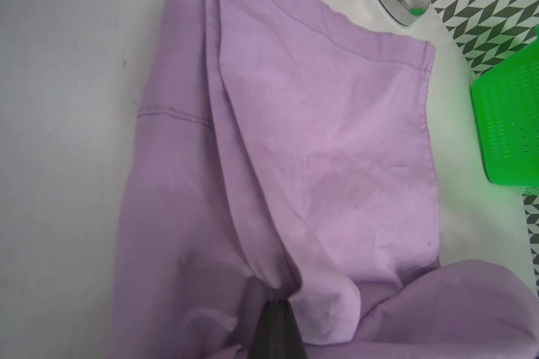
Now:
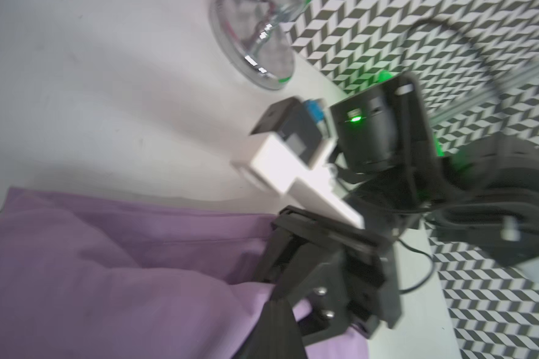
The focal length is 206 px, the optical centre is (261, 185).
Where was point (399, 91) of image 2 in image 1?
moved
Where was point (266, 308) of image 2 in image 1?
moved
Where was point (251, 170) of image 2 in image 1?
moved
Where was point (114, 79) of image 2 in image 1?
out of view
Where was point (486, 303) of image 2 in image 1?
out of view
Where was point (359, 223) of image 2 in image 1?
out of view
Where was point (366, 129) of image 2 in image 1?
out of view
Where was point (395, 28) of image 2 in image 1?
out of view
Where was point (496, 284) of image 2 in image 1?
out of view
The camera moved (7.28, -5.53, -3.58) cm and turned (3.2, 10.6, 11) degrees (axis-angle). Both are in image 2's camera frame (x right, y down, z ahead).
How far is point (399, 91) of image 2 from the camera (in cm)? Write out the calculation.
Same point in image 1: it moved, so can't triangulate
Depth by eye ≈ 15.4 cm
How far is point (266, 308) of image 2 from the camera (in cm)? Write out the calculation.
Same point in image 1: it moved, so can't triangulate
Depth by eye ≈ 8.3 cm
